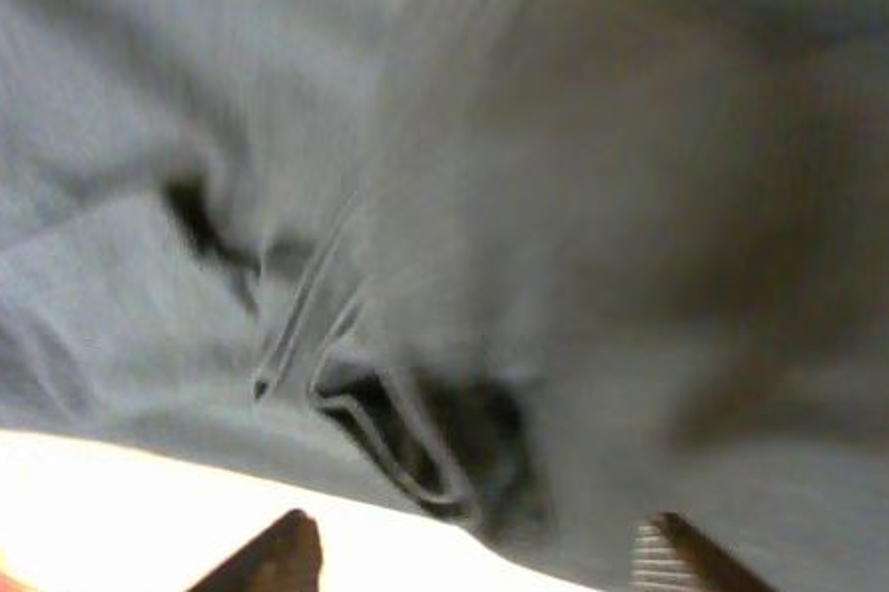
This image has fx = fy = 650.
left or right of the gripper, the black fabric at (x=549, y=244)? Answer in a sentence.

From the hand's current position, the black fabric at (x=549, y=244) is to the right.

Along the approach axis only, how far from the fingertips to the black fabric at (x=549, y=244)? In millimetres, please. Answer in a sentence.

In the pointing direction, the distance still to close between the jaws and the black fabric at (x=549, y=244) is 84 mm.

